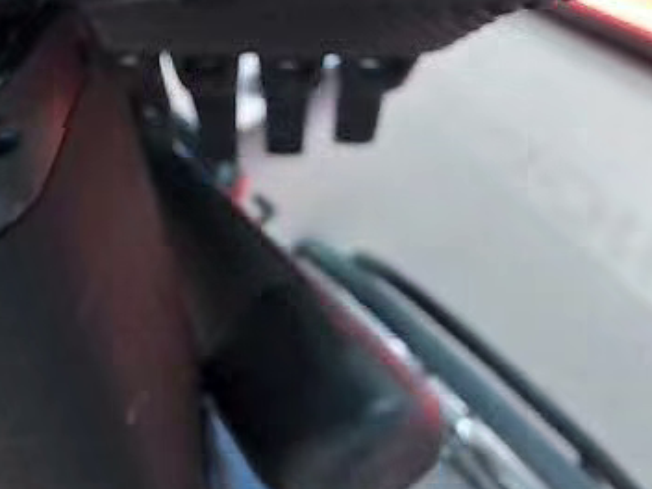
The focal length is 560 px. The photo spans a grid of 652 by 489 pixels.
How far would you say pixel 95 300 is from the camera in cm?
5.8

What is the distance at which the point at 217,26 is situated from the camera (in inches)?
2.57

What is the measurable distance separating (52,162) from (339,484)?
58 mm

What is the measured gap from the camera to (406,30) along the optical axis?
0.072m

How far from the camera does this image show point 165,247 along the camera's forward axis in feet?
0.256

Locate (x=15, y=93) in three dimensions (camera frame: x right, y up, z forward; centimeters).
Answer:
(-2.8, 1.4, 4.7)

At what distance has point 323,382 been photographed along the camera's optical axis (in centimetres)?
8.1

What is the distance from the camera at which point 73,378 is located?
58mm

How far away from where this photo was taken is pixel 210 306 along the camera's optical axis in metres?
0.090

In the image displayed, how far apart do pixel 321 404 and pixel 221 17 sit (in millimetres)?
52

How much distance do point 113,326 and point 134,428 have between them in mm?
14

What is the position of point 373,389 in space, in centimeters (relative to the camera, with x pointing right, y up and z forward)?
(0.6, -2.0, 8.2)

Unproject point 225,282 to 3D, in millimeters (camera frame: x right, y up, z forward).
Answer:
(-17, -6, 91)

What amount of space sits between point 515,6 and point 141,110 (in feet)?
0.228

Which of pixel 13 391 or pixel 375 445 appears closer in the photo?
pixel 13 391

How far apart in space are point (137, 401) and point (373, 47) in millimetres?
55

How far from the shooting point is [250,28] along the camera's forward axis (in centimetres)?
6.7

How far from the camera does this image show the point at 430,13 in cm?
6.8

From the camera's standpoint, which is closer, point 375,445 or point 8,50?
point 8,50

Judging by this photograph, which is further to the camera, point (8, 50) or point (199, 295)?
point (199, 295)
